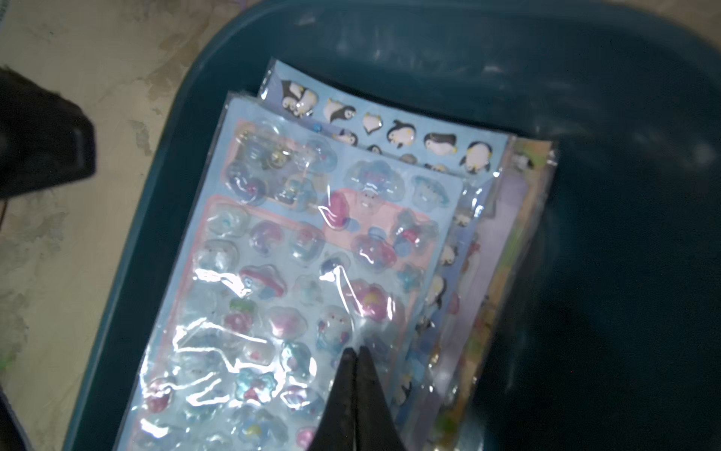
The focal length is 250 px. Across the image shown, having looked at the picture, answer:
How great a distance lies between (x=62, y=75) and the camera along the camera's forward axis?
245 mm

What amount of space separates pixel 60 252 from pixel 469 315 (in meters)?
0.324

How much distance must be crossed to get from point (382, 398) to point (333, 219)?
0.060 metres

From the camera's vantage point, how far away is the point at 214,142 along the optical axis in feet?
0.355

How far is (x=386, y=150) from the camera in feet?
0.333

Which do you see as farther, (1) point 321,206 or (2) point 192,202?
(2) point 192,202

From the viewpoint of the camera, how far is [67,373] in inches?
7.97

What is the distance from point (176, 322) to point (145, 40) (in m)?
0.230

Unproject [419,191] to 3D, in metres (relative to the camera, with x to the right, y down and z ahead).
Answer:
(0.025, -0.012, 0.099)

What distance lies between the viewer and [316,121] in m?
0.106

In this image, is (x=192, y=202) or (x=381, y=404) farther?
(x=192, y=202)

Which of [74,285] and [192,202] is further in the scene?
[74,285]

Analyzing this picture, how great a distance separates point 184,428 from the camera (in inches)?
4.18

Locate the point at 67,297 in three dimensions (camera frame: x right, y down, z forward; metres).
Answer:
(-0.241, 0.057, 0.211)

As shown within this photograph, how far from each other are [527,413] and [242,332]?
0.409ft

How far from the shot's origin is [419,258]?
0.099m

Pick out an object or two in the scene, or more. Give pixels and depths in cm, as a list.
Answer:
- top sheet (273, 273): 10.6 cm
- penguin sheet (429, 143): 9.9 cm

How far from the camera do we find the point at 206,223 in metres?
0.108
